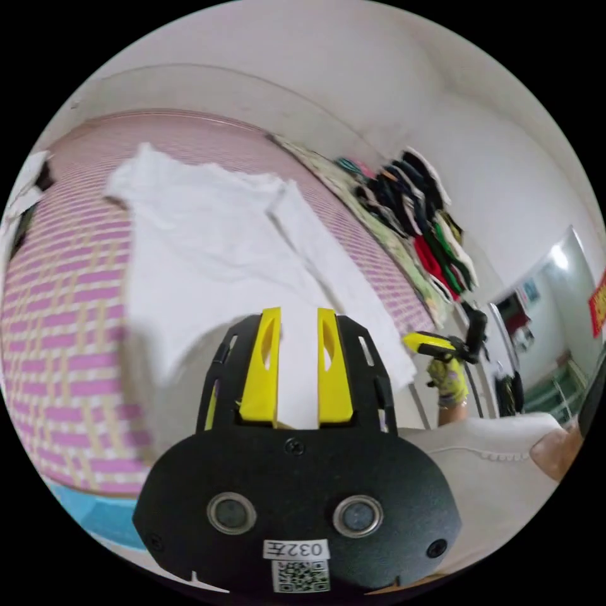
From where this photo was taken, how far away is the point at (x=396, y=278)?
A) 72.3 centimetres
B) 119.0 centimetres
A)
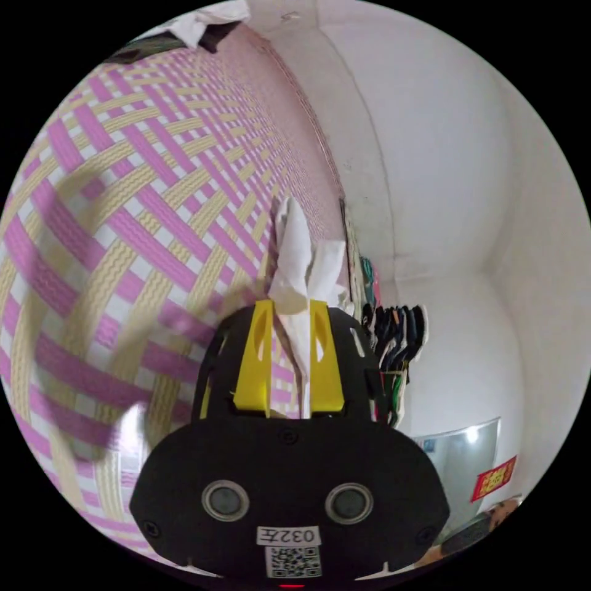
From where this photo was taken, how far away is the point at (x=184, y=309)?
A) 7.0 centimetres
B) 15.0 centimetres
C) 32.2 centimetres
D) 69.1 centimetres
B)
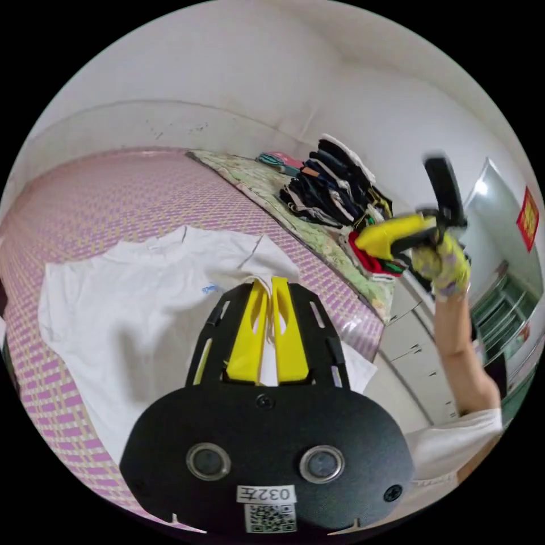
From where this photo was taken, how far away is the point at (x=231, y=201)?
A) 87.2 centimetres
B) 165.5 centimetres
A)
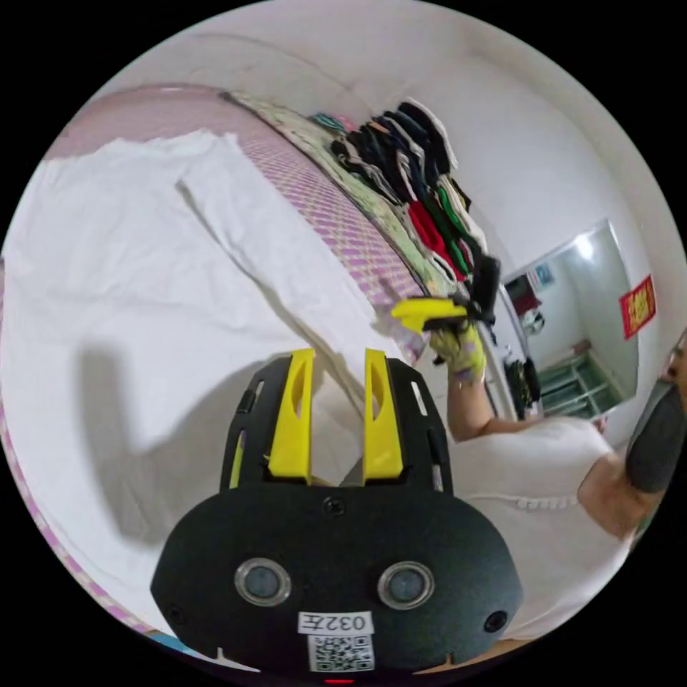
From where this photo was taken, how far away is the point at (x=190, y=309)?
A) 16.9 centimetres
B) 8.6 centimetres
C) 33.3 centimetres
A)
